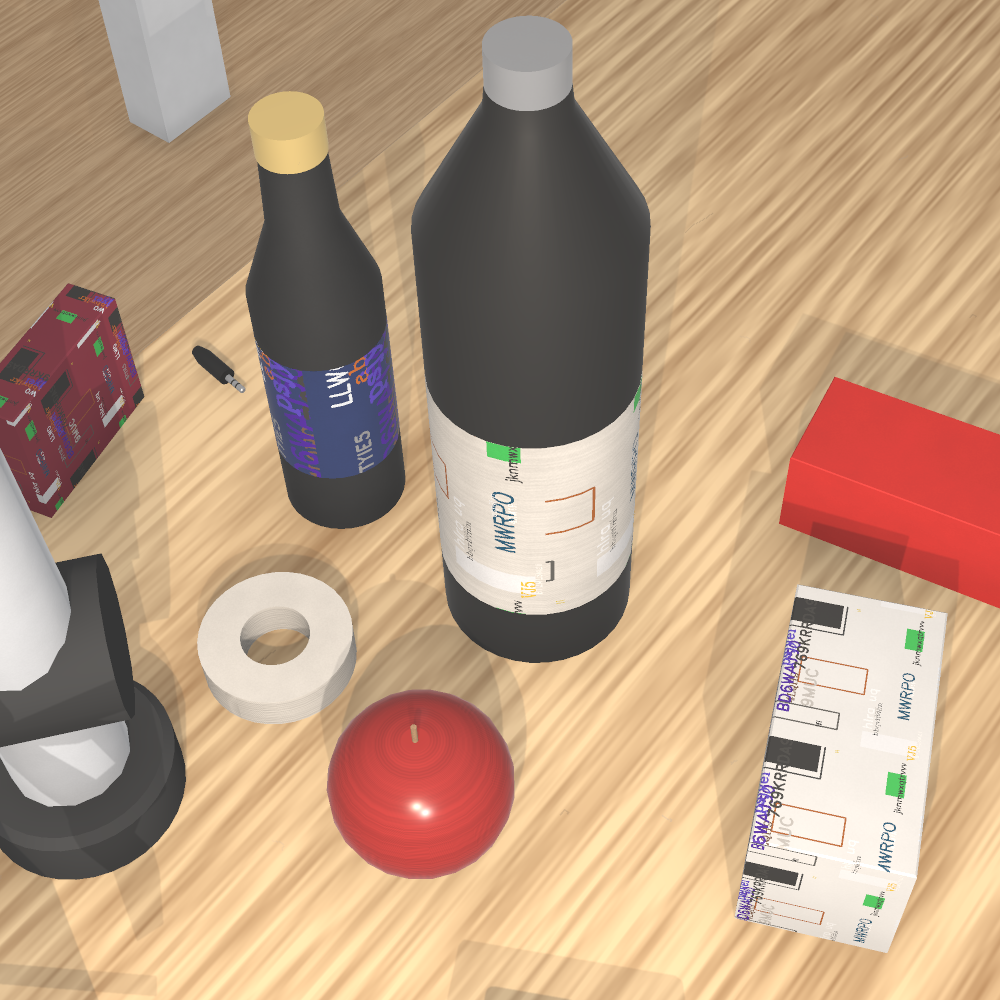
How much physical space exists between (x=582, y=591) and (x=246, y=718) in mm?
163

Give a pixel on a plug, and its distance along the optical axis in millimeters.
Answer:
(216, 367), 869 millimeters

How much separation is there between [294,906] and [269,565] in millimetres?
178

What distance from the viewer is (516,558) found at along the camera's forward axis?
2.290 feet

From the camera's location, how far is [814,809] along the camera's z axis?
2.076 feet

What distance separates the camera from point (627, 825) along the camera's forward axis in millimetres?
710

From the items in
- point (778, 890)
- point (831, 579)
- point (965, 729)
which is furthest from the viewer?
point (831, 579)

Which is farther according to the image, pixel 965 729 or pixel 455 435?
pixel 965 729

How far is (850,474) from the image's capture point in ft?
2.489

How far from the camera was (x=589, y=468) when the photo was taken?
0.658 metres

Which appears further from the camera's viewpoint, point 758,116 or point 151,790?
point 758,116

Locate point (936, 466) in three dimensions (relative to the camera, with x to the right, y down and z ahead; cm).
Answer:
(20.1, -1.5, 76.0)

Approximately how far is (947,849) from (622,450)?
0.724 feet

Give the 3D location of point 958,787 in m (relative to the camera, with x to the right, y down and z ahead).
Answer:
(0.199, 0.125, 0.716)

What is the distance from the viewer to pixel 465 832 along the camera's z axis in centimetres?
65.4

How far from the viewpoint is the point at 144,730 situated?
70.5 cm

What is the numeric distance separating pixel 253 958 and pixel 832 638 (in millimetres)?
272

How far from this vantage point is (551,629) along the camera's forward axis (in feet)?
2.429
